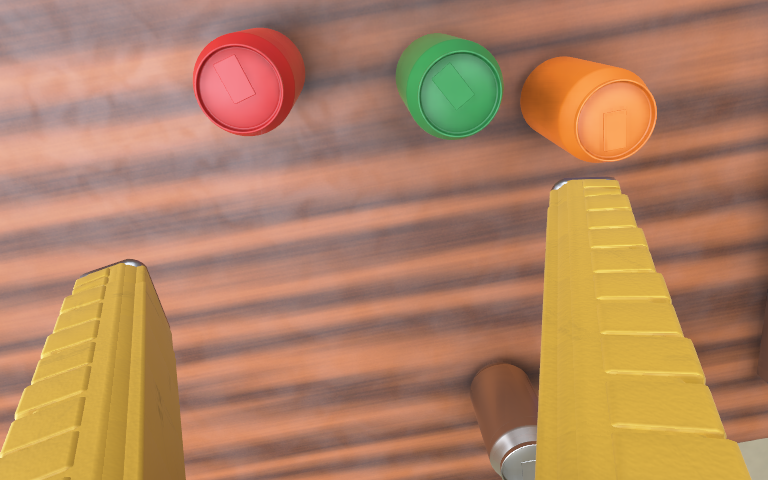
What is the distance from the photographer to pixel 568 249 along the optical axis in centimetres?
11.8

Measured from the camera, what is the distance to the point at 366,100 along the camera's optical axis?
1.373ft

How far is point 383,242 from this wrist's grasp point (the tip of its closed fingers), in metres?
0.299

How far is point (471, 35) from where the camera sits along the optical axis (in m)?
0.404

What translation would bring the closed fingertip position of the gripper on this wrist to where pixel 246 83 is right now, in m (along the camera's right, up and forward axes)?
(-0.069, 0.095, 0.137)

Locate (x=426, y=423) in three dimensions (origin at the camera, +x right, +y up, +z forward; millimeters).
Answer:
(44, -188, 550)

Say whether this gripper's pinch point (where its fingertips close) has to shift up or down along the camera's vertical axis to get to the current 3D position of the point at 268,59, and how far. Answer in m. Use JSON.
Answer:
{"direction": "up", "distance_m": 0.106}

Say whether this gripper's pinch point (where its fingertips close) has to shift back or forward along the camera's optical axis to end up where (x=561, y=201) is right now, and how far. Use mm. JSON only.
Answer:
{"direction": "back", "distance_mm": 22}

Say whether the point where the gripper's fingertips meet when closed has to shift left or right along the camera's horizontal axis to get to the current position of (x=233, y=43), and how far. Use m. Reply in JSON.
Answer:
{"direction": "left", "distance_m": 0.073}

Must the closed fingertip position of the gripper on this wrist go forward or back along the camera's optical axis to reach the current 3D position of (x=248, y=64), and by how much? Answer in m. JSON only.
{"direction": "forward", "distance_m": 0.134}

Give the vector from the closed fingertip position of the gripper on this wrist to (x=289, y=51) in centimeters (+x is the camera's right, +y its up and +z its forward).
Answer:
(-5.1, 12.7, 17.5)

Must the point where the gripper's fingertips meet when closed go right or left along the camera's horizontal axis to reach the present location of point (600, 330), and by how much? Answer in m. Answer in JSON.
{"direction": "right", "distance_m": 0.045}

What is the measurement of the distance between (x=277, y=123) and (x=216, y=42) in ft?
0.181

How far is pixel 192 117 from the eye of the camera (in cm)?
41.6

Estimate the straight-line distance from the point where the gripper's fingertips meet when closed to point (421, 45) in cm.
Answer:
22.5

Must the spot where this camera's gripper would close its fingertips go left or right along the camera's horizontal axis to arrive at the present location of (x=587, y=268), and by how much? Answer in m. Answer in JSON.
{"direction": "right", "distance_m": 0.050}

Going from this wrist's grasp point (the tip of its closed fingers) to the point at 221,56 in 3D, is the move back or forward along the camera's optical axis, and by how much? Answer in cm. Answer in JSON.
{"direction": "forward", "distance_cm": 13.1}

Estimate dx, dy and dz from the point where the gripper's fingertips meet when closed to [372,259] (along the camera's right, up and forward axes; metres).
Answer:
(-0.001, -0.011, 0.305)

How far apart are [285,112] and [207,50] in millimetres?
54

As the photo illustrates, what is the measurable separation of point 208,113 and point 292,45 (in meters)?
0.097
